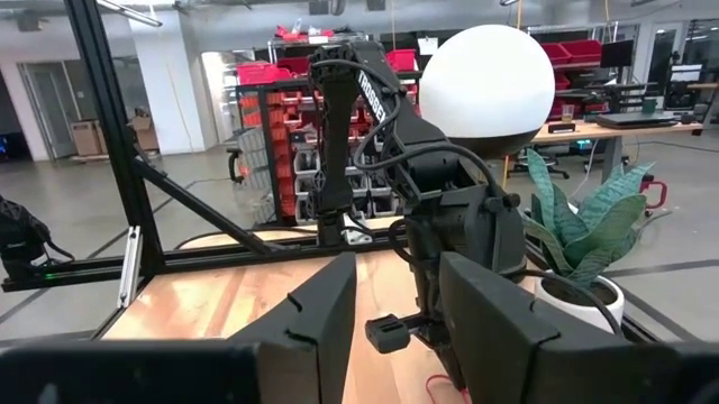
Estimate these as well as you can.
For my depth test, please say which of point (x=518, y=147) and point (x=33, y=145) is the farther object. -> point (x=33, y=145)
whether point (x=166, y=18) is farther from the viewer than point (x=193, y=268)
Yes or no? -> yes
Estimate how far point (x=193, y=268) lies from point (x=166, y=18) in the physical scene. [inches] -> 207.3 inches
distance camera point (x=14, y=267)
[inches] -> 27.2 inches
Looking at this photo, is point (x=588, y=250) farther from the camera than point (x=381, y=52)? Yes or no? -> no
